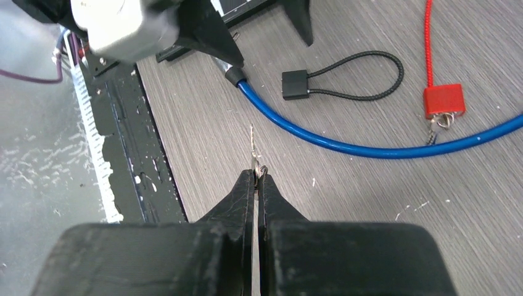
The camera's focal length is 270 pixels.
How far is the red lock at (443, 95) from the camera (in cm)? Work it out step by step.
Physical span ≈ 3.0 cm
Edges: (442, 85), (445, 113)
Span in pixels = √((445 - 442)² + (113 - 85)²) = 28 px
Distance = focal length × physical span / span in pixels = 270 × 3.0 / 28 = 28.9 cm
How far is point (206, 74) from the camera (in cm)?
39.2
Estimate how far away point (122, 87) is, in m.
0.441
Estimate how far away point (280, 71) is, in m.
0.355
